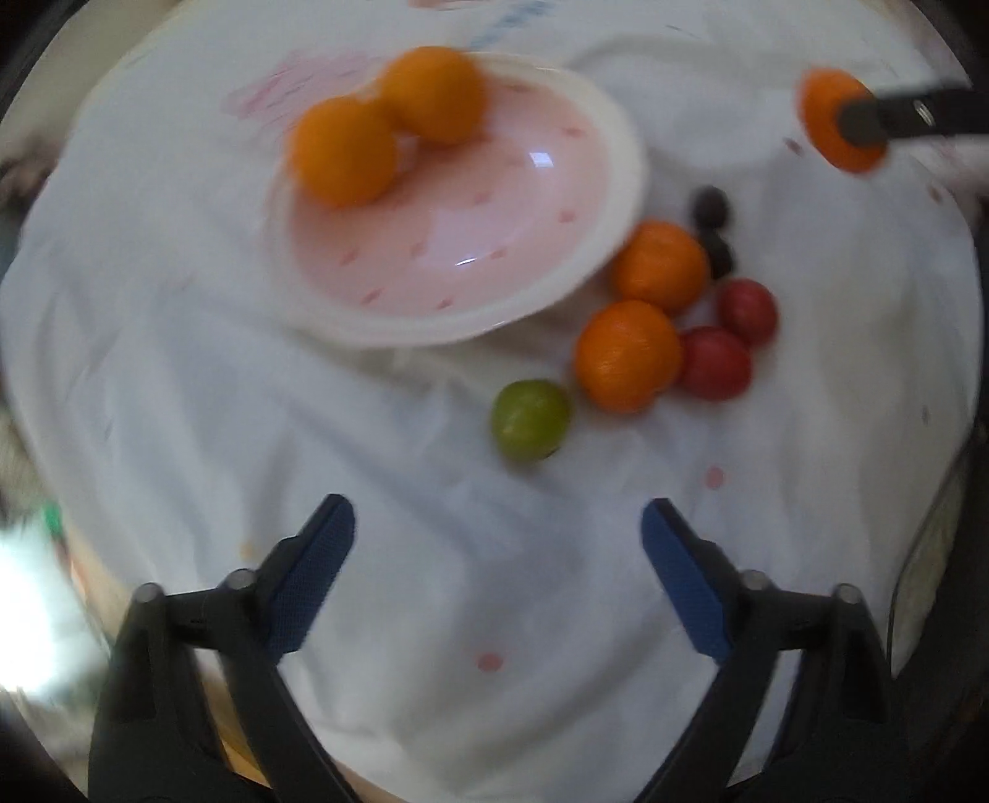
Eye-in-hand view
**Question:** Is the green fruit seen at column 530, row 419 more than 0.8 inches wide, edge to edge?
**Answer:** Yes

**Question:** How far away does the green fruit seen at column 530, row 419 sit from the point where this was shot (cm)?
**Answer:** 13.9 centimeters

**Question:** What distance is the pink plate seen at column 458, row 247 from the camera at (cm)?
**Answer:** 17.3 centimeters

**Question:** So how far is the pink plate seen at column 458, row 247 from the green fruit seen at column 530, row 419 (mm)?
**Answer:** 92 millimeters

